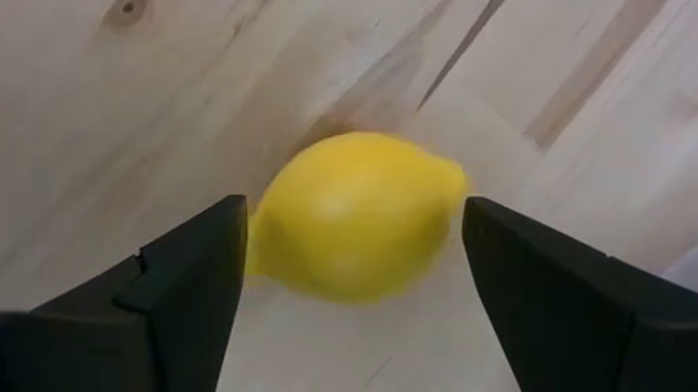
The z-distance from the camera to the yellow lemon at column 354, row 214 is 12.1cm.
